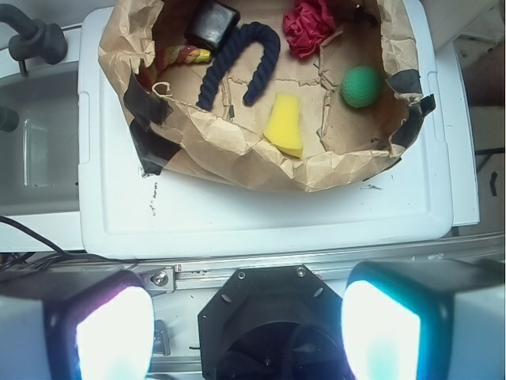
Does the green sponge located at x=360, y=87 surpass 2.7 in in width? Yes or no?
No
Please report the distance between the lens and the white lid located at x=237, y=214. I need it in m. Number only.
0.278
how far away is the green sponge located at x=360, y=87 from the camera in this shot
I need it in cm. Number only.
25.2
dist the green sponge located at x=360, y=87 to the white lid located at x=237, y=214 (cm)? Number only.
17.9
